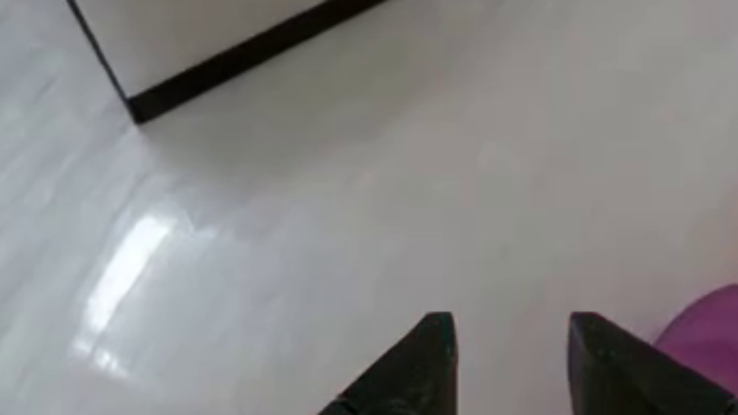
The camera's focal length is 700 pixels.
Give me the depth of the point at column 371, row 224.
Answer:
10.8in
Give me the depth of the point at column 405, row 226.
Answer:
10.8in
Give me the depth of the point at column 295, row 93.
Answer:
11.1in
Give me the depth of the point at column 478, row 235.
Answer:
11.0in
Give me the depth of the point at column 597, row 353.
Answer:
3.4in
